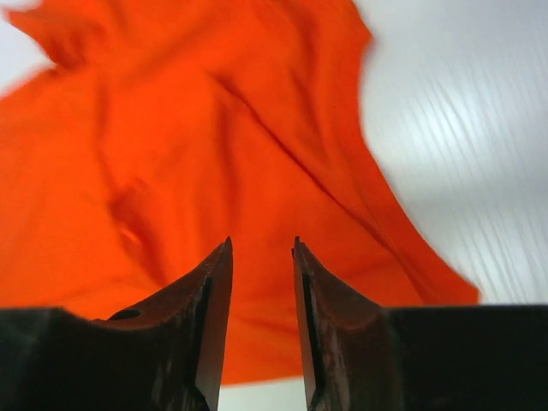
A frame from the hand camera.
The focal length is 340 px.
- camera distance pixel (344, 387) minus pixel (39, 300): -0.27 meters
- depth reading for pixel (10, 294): 0.35 meters
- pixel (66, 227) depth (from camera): 0.31 meters
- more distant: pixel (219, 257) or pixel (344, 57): pixel (344, 57)
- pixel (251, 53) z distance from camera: 0.23 meters
